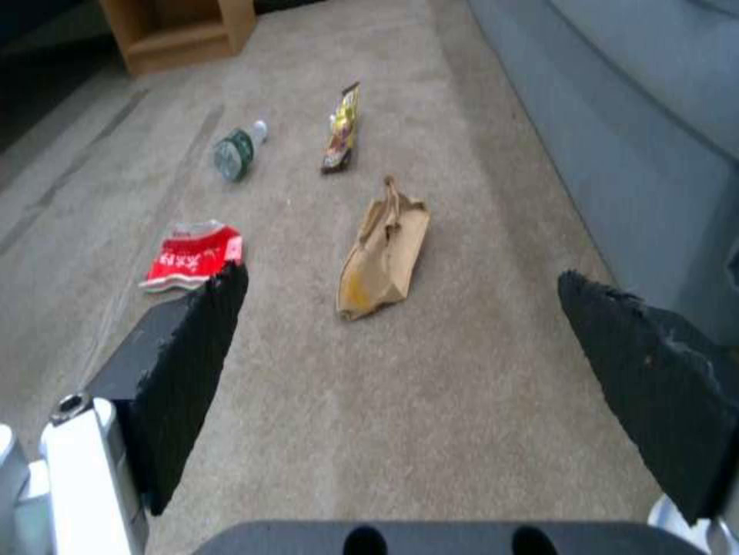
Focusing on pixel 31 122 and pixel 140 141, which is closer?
pixel 140 141

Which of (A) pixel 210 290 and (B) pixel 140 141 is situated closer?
(A) pixel 210 290

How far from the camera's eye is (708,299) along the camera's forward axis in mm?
350

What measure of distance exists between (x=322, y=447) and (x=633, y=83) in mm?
447

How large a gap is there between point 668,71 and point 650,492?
288 millimetres

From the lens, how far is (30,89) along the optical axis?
1.456m

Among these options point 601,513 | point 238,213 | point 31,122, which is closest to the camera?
point 601,513

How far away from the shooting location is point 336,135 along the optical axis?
0.823 metres

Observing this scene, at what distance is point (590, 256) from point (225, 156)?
0.663 metres

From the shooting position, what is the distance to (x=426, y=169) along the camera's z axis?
2.338ft

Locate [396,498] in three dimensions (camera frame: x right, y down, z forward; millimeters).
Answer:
(26, 163, 373)

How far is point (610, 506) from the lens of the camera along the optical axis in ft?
1.117

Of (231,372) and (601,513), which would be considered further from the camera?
(231,372)

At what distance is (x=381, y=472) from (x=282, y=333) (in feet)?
0.692

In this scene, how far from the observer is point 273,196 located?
737mm

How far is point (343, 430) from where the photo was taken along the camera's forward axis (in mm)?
423

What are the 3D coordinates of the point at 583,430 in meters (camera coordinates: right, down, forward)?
(0.220, 0.116, 0.385)

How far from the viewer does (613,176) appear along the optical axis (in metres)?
0.463

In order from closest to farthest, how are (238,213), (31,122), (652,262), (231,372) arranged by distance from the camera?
1. (652,262)
2. (231,372)
3. (238,213)
4. (31,122)

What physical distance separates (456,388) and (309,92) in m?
0.804

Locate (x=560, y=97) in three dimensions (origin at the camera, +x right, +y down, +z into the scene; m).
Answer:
(0.301, -0.218, 0.594)

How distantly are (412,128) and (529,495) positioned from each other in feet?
2.019

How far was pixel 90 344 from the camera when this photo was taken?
1.862 feet
